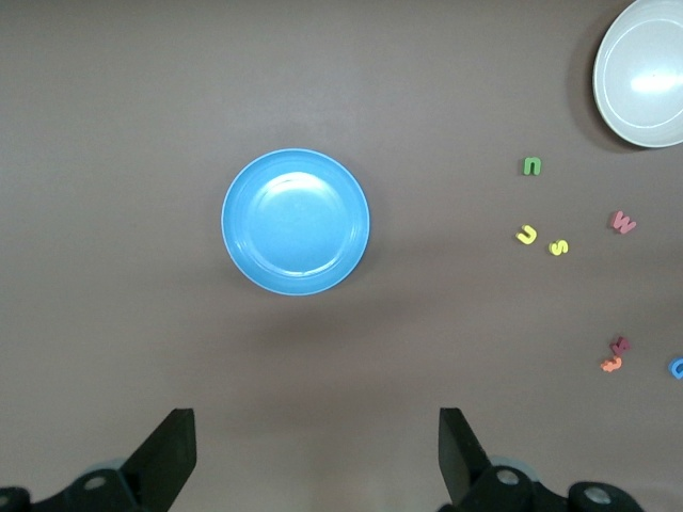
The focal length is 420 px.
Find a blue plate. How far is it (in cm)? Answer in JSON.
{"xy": [296, 221], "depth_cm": 57.1}
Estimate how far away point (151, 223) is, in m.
0.566
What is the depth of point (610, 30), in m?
0.532
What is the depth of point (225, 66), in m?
0.533
